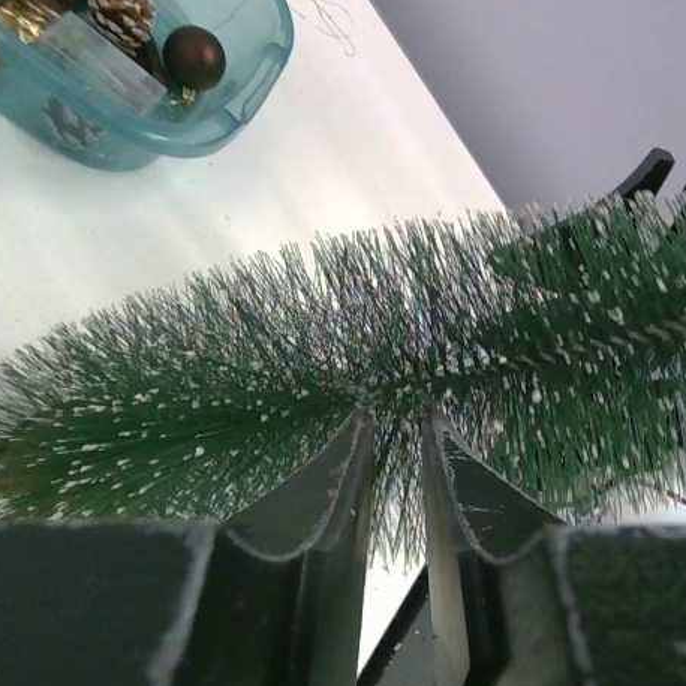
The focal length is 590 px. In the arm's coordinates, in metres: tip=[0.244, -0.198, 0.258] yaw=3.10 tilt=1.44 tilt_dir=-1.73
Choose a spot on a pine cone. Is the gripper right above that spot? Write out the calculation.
Pine cone: pixel (120, 9)
Going straight down, the gripper lands at: (101, 547)
Error right in the picture ≈ -0.084 m, after correcting for the viewing angle (in raw pixels, the point is right of the landing spot)
Error up in the picture ≈ 0.360 m
Picture right, in the arm's axes = (cos(yaw), sin(yaw)) = (cos(3.10), sin(3.10)) = (-0.999, 0.042)
Picture up, in the arm's axes = (-sin(yaw), cos(yaw)) = (-0.042, -0.999)
Move = error right * picture right + error up * picture up = -0.084 * (-0.999, 0.042) + 0.360 * (-0.042, -0.999) = (0.069, -0.363) m
New position = tip + move = (0.244, -0.198) + (0.069, -0.363) = (0.313, -0.561) m
Distance to move = sqrt(0.069^2 + (-0.363)^2) = 0.369 m
Lined up (within 0.02 m)? 0.369 >= 0.02, so no
